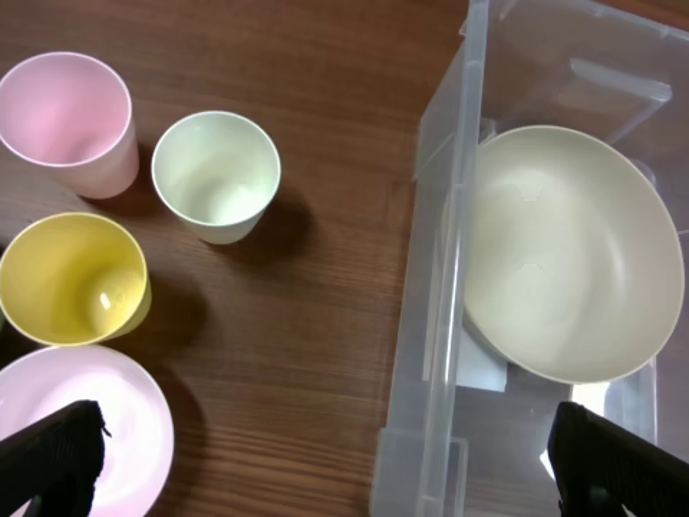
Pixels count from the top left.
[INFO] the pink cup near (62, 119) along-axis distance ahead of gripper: 27.0cm.
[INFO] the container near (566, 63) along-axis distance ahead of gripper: 30.3cm.
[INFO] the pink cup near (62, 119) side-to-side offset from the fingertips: 19.1cm to the left.
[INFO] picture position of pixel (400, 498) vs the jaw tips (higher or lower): Lower.
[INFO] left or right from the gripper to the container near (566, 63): Right.
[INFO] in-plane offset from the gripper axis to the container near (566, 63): 17.7cm to the right; 5.2cm up.
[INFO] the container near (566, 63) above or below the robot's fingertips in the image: Above.
